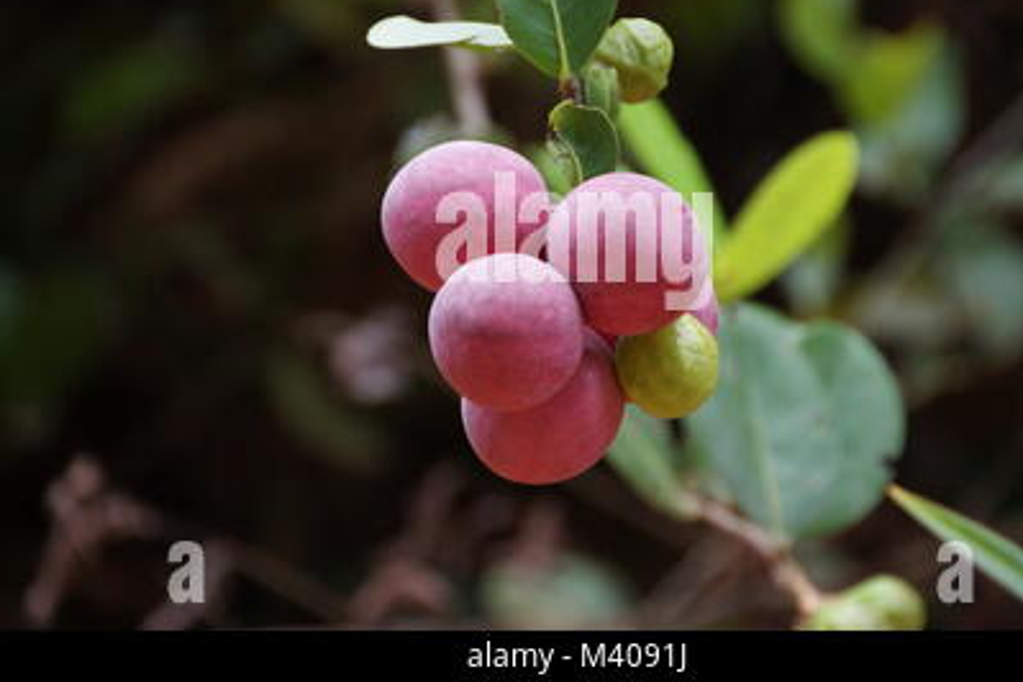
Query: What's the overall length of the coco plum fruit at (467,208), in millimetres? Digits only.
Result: 24
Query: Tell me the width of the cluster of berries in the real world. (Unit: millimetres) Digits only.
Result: 53
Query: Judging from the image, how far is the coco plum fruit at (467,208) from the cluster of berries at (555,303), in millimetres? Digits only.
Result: 20
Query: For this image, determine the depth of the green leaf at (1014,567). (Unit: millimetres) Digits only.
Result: 345
